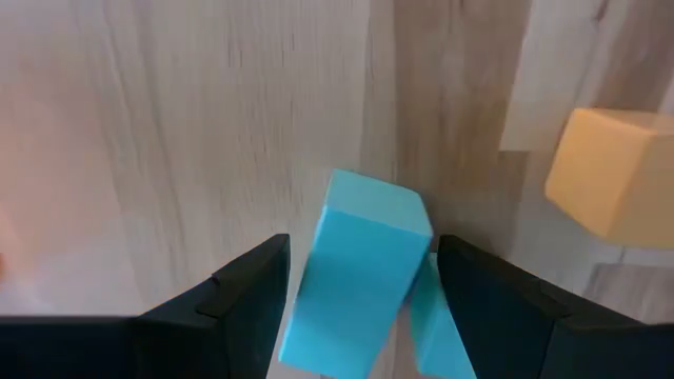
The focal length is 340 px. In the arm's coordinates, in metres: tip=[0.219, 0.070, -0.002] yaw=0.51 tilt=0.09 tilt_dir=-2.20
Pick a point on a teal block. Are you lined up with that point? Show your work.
Teal block: pixel (363, 276)
Spot straight below the gripper: (370, 252)
Gap right in the image: about -0.002 m
Gap up in the image: about 0.001 m
Image right, in the arm's axes = (cos(yaw), sin(yaw)) = (cos(0.51), sin(0.51)) = (0.873, 0.488)
Image up, in the arm's axes = (-sin(yaw), cos(yaw)) = (-0.488, 0.873)
Move = gap right * image right + gap up * image up = -0.002 * (0.873, 0.488) + 0.001 * (-0.488, 0.873) = (-0.002, 0.000) m
Goal = tip + move = (0.219, 0.070) + (-0.002, 0.000) = (0.217, 0.070) m
Length of the move = sqrt((-0.002)^2 + 0.000^2) = 0.002 m
Lined up (within 0.02 m)? 0.002 < 0.02, so yes
